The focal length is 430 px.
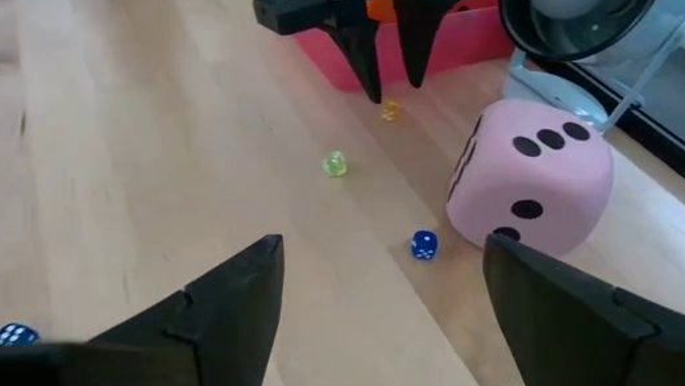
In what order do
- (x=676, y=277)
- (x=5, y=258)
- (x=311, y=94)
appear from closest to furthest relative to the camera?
1. (x=5, y=258)
2. (x=676, y=277)
3. (x=311, y=94)

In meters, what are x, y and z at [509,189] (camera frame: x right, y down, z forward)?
(0.095, -0.002, 0.243)

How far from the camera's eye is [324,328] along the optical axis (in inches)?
9.51

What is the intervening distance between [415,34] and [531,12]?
9.8 cm

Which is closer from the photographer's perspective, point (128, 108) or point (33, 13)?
point (128, 108)

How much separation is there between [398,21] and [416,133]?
0.304 feet

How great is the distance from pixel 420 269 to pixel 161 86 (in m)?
0.258

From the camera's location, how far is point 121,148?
1.010ft

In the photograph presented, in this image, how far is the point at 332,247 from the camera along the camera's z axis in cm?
27.7

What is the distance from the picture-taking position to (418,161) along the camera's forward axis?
1.113 feet

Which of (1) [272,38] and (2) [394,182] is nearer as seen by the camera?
(2) [394,182]

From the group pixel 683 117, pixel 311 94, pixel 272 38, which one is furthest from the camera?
pixel 683 117

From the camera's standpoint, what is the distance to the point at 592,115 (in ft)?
1.281

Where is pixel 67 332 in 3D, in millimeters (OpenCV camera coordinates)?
(-141, 71, 223)

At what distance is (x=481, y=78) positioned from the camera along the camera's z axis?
42.9 centimetres

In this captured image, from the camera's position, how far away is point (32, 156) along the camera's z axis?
29.3cm

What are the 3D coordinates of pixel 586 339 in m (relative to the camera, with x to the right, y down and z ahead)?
(0.040, 0.024, 0.069)

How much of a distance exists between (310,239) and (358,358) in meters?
0.081

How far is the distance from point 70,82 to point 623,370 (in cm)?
40.4

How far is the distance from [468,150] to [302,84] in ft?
0.568

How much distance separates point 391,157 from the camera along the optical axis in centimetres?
33.8

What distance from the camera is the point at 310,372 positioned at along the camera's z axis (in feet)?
0.739

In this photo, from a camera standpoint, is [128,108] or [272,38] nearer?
[128,108]
